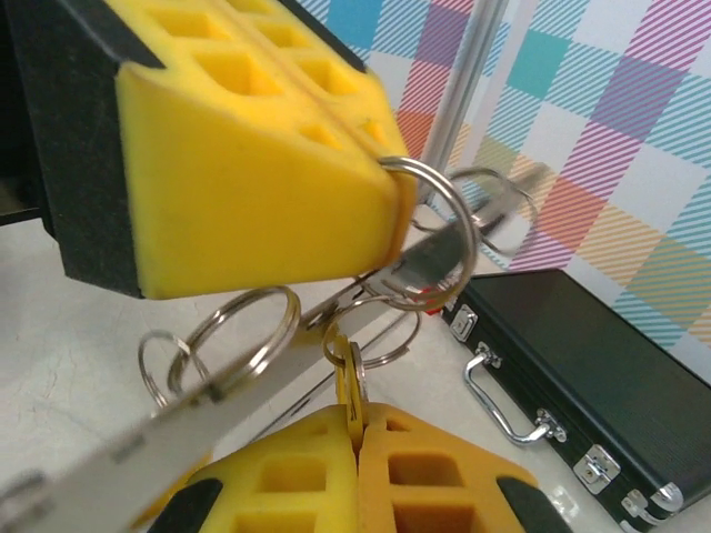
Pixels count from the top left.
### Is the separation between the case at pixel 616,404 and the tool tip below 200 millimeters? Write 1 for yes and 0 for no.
0

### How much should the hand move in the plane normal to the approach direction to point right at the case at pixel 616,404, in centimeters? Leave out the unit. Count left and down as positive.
(-24.6, 22.1)

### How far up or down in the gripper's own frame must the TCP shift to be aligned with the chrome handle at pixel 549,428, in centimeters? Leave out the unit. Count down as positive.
24.5

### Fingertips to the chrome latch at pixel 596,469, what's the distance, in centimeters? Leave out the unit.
38.0

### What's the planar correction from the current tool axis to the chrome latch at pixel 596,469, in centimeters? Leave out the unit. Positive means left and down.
(-21.1, 25.0)

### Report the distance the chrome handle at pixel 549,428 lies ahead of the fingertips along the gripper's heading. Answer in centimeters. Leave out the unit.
23.4

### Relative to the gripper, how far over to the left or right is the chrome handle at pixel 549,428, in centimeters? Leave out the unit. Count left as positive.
-18.6

